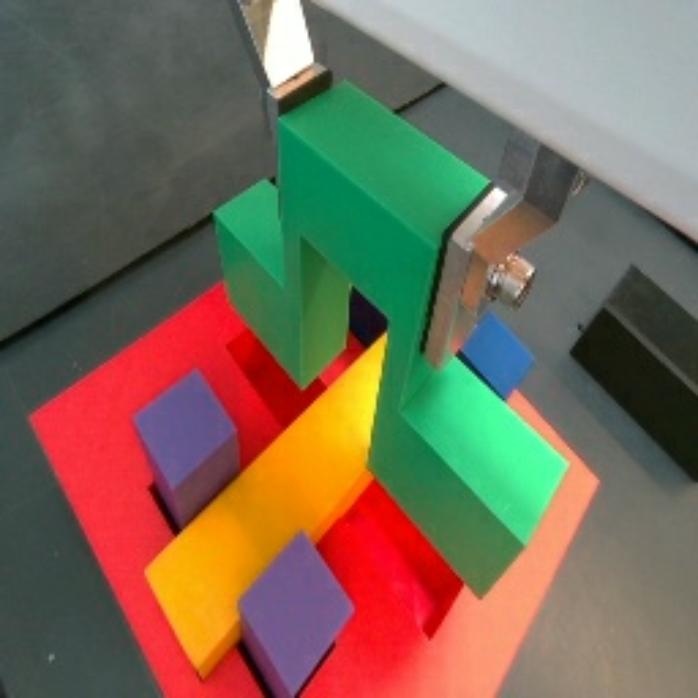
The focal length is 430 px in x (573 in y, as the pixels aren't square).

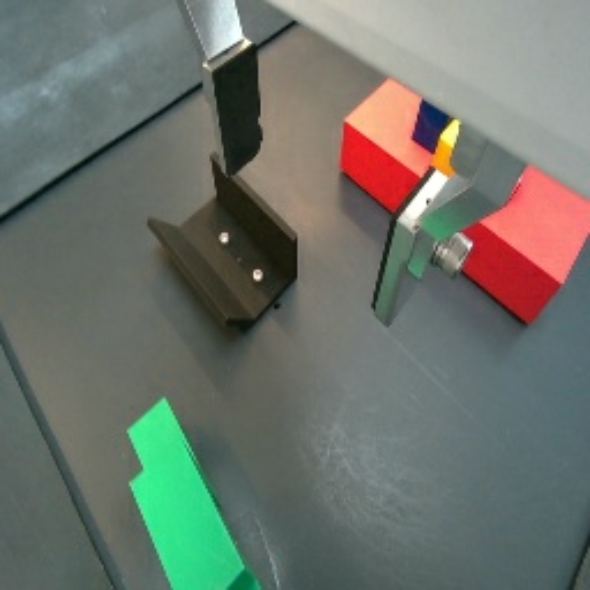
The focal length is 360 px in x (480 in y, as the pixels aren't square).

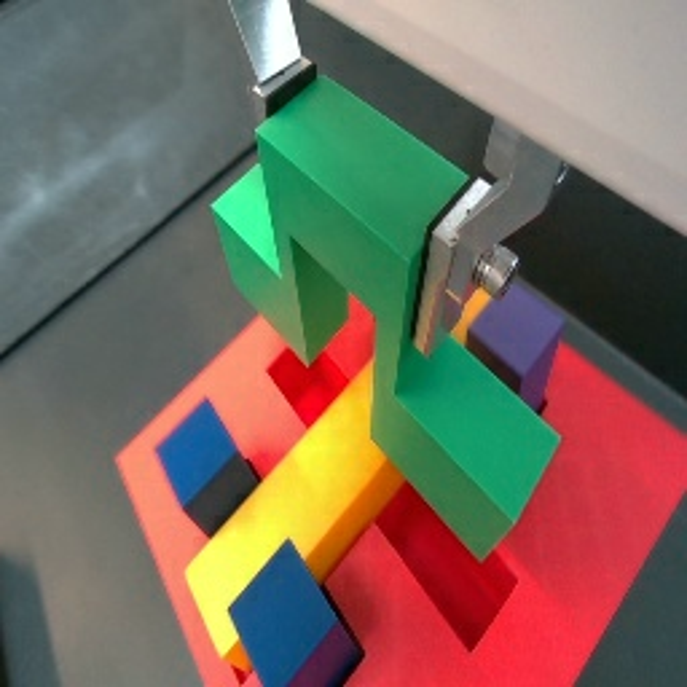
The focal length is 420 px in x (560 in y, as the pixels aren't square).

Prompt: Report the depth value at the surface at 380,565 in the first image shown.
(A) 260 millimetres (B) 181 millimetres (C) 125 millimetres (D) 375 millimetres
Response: A

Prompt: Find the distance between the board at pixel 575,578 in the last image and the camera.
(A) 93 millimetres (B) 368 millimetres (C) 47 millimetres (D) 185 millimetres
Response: D

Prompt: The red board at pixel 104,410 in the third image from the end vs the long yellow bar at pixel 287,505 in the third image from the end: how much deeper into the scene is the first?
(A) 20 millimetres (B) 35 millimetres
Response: B

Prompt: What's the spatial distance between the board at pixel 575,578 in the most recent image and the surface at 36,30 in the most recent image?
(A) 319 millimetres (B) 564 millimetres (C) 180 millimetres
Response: B

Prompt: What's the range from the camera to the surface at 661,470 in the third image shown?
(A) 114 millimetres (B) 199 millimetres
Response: B

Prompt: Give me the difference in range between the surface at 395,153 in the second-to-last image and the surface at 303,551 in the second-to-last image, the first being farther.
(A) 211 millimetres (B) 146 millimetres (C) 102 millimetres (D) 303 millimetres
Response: C

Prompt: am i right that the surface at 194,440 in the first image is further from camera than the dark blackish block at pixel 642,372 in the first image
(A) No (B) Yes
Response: A

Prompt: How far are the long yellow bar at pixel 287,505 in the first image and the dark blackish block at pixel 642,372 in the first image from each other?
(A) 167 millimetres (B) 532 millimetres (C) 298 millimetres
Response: C

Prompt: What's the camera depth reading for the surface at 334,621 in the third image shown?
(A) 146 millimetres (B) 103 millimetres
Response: A

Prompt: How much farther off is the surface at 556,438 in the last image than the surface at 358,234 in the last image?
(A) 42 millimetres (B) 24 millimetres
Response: B

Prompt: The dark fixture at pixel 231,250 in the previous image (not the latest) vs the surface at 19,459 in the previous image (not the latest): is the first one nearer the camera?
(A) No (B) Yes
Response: A

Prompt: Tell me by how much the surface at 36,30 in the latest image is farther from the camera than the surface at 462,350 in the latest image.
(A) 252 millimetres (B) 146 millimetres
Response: A

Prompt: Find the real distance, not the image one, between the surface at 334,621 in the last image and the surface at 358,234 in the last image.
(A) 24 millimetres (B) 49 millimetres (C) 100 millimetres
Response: C

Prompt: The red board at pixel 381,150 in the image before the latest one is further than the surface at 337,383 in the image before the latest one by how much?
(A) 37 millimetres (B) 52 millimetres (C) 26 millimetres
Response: B

